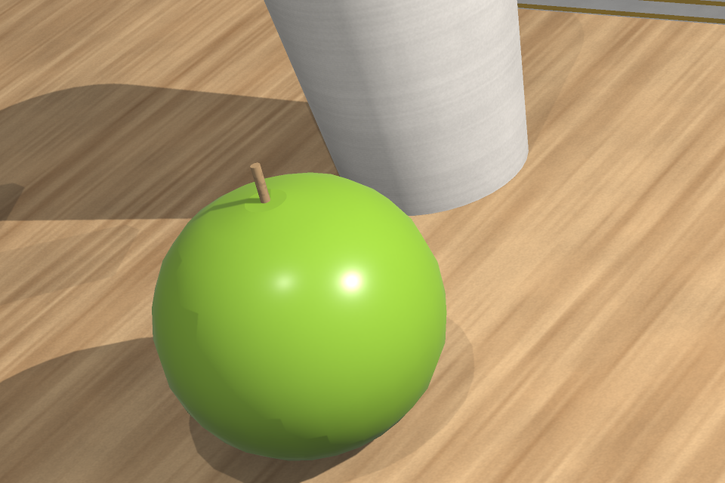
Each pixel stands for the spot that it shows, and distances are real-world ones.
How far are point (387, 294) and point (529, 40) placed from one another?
235 mm

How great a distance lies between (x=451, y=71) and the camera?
1.975 ft

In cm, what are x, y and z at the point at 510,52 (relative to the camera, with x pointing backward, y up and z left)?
(-61.8, 5.6, -4.4)

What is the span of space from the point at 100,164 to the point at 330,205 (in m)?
0.218

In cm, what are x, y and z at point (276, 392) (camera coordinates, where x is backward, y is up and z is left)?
(-49.8, -3.6, 2.1)

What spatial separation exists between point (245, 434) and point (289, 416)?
0.015 m

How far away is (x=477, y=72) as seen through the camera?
60.7 centimetres

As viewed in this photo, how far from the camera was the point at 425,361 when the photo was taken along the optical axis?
515mm

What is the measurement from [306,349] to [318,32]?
133 mm

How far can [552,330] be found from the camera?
22.10 inches

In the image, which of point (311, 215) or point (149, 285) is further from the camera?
point (149, 285)

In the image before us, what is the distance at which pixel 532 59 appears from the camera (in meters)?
0.702

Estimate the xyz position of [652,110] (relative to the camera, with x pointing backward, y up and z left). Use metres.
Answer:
(-0.653, 0.041, -0.091)

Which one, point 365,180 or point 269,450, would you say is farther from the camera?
point 365,180

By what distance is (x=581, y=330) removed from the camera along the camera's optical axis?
1.830 feet

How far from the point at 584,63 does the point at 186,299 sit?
231 mm

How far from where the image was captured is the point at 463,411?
53.9 cm

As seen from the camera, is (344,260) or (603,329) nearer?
(344,260)

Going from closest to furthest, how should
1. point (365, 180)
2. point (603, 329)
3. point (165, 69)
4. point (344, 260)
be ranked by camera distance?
point (344, 260) < point (603, 329) < point (365, 180) < point (165, 69)

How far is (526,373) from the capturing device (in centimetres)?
54.7

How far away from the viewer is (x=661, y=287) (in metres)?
0.567

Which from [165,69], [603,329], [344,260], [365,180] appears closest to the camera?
[344,260]

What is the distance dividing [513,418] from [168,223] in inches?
6.83
